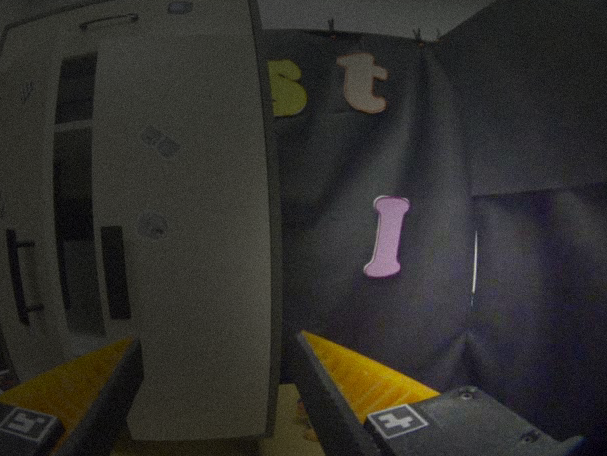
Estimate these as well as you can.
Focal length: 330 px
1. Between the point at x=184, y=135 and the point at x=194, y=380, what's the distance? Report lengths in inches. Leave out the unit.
17.1
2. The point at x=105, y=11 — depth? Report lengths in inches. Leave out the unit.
15.3
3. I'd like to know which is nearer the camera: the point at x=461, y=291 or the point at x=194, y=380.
point at x=194, y=380
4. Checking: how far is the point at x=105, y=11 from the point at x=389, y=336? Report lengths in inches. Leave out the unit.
53.7
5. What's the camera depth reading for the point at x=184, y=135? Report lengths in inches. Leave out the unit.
16.3
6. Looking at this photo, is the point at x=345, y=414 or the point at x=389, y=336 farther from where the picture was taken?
point at x=389, y=336
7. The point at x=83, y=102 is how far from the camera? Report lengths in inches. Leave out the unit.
24.7
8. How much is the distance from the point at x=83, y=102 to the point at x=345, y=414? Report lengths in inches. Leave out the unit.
35.1
